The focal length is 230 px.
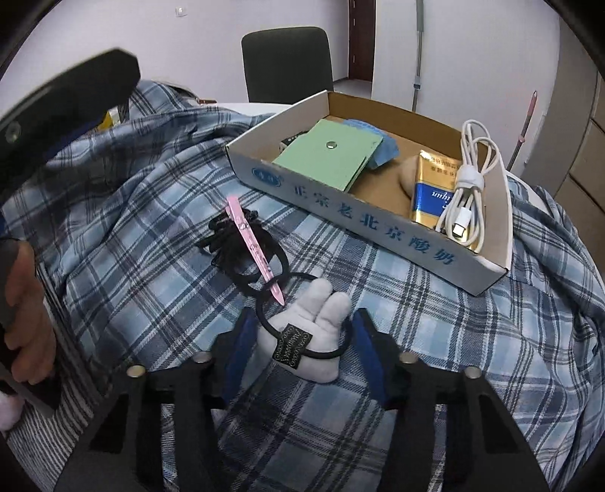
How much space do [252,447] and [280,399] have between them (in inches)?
1.35

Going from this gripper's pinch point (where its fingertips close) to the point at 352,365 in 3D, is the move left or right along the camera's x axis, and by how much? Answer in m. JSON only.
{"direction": "right", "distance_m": 0.028}

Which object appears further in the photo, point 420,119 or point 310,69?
point 310,69

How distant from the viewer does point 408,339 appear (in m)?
0.124

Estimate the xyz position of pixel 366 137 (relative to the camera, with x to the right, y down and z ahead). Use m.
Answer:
(0.060, -0.107, 0.191)

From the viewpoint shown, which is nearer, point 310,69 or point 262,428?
point 262,428

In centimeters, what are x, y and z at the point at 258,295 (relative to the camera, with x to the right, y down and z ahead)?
(-2.7, 2.6, 13.9)

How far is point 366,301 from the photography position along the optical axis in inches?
5.58

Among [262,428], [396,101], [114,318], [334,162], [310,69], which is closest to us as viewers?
[262,428]

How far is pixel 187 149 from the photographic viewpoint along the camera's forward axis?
0.737 feet

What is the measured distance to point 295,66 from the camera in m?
0.728

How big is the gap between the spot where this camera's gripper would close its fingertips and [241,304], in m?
0.043

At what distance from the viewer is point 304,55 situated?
0.681 metres

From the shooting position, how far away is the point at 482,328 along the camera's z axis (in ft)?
0.383

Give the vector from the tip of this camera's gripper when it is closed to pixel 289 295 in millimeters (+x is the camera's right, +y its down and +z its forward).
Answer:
(-9, -10, 14)

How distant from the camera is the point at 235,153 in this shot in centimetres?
18.3

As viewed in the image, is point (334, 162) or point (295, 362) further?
point (334, 162)

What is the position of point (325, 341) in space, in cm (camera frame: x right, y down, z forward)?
(1.2, 4.5, 11.1)

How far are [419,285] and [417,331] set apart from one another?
0.106 ft

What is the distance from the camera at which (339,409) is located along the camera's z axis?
10.4cm

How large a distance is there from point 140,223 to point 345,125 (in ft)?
0.751

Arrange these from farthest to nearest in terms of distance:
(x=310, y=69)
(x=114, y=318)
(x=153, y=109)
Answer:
(x=310, y=69) > (x=153, y=109) > (x=114, y=318)

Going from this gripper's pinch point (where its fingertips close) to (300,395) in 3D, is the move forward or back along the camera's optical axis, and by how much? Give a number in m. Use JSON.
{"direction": "back", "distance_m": 0.019}

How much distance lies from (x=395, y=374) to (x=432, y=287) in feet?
0.306

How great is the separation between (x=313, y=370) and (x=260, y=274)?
0.073m

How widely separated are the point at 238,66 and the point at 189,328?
7.454 ft

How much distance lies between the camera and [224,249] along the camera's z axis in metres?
0.153
